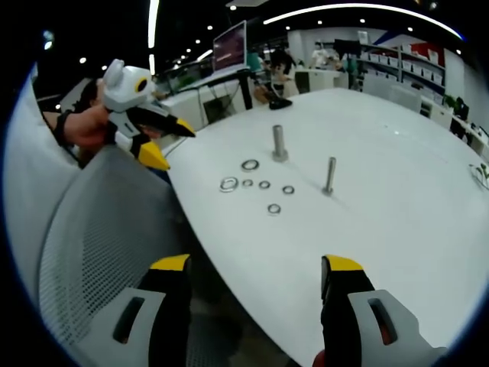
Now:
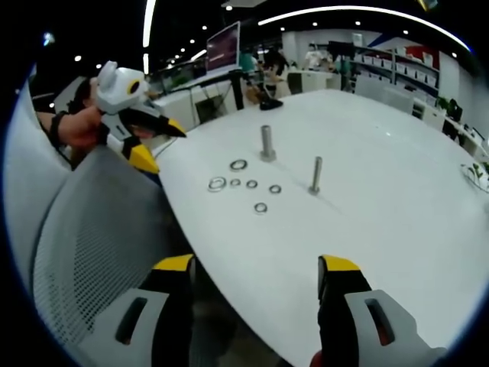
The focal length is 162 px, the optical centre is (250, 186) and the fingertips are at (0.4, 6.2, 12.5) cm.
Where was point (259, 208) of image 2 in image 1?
[272, 209]
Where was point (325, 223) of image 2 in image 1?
[338, 224]
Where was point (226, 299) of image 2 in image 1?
[237, 298]
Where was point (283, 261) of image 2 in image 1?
[295, 261]
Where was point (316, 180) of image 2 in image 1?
[330, 181]
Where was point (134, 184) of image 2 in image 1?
[144, 183]
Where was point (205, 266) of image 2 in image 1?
[216, 266]
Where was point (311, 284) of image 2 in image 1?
[316, 283]
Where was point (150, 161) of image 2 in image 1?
[160, 158]
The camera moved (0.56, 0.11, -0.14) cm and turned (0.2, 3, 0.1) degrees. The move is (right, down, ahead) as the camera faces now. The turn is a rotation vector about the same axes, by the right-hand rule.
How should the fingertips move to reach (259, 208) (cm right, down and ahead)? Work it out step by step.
Match in image 1: (272, 209)
Lens distortion: small
Corrected for the turn = (272, 209) rotated by (-0.2, -3, -0.1) degrees = (263, 209)
Shift in x = 263 - 259 = 4 px, too small to triangulate
Depth by eye ~ 23.0 cm
Right of the camera = (x - centre x) * depth / focal length = (259 - 250) * 23.0 / 162 = 1.3 cm
Down from the camera = (y - centre y) * depth / focal length = (208 - 186) * 23.0 / 162 = 3.1 cm
Offset = (right, down, depth) - fingertips = (1.3, 3.1, 23.0) - (0.4, 6.2, 12.5) = (0.9, -3.1, 10.5) cm
Between the fingers? no
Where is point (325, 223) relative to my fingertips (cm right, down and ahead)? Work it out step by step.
Match in image 1: (338, 224)
Lens distortion: too large to triangulate
Depth by eye ~ 19.2 cm
Right of the camera ~ 9.9 cm
Down from the camera ~ 4.9 cm
Offset = (right, down, depth) - fingertips = (9.9, 4.9, 19.2) - (0.4, 6.2, 12.5) = (9.5, -1.3, 6.7) cm
Between the fingers? no
